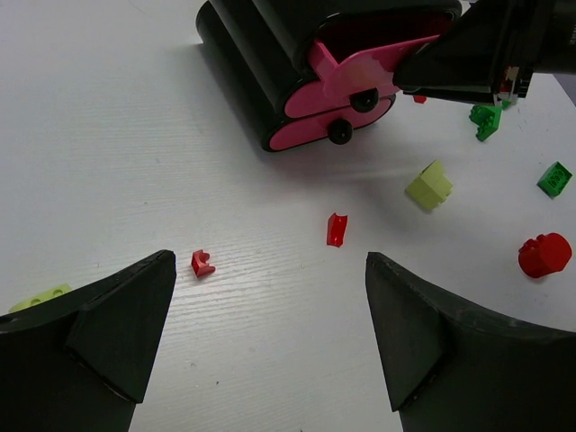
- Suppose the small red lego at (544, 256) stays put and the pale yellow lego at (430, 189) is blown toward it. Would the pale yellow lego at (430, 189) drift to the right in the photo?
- yes
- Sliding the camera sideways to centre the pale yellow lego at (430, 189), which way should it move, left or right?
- right
